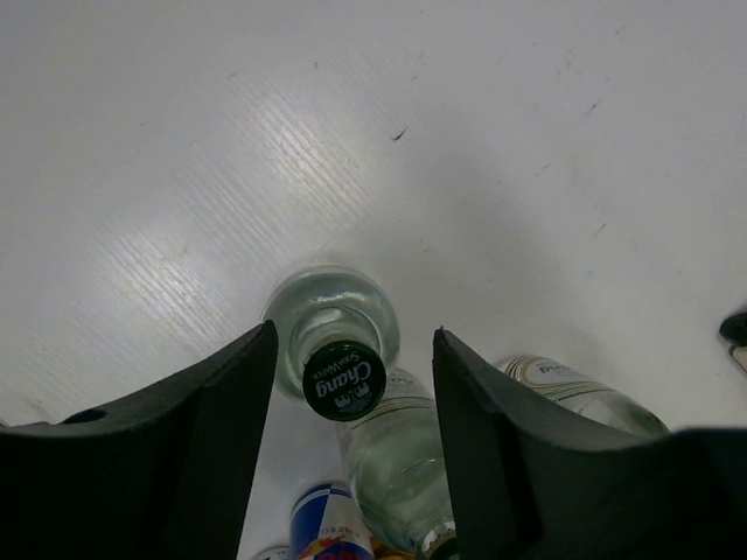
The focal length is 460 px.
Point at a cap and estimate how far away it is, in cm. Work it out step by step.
Location: (343, 373)
Endpoints: (302, 381), (385, 381)
Size in pixels = 385 - 302 = 83 px
Physical size ~ 2.8 cm
Depth = focal length * physical size / size in pixels = 460 * 2.8 / 83 = 15.5 cm
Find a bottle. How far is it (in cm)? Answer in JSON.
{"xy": [335, 320], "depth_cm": 17.5}
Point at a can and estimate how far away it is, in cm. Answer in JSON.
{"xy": [328, 527], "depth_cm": 26.8}
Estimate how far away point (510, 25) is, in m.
0.312
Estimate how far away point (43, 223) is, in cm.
27.7
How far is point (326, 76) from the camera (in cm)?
29.6
